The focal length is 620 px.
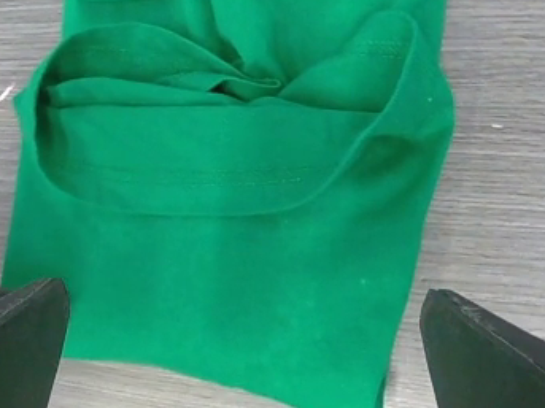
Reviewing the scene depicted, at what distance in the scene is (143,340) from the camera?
283 mm

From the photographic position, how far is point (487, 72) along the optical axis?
0.269m

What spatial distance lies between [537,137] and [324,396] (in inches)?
5.49

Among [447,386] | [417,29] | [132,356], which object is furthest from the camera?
[132,356]

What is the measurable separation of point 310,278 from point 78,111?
129 millimetres

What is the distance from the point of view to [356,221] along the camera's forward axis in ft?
0.853

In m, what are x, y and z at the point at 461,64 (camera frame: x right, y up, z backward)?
(0.081, 0.060, -0.271)

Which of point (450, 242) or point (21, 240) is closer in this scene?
point (450, 242)

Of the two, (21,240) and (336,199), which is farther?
(21,240)

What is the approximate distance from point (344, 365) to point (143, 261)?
10.1cm

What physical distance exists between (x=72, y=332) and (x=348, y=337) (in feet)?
0.453

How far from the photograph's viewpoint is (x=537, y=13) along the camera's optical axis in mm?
263

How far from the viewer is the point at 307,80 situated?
0.887 feet

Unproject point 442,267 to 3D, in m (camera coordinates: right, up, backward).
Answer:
(0.074, -0.028, -0.275)

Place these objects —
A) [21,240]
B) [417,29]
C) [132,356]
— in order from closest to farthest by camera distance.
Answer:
1. [417,29]
2. [132,356]
3. [21,240]

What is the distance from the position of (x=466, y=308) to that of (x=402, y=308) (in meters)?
0.131

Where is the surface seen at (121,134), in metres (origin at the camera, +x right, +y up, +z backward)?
(-0.068, 0.031, -0.277)

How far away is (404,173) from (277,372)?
9.8 centimetres

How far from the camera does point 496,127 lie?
0.879 feet

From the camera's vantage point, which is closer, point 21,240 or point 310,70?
point 310,70

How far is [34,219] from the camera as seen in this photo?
1.018ft

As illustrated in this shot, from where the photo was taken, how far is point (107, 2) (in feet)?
0.995

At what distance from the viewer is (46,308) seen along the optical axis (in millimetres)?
134
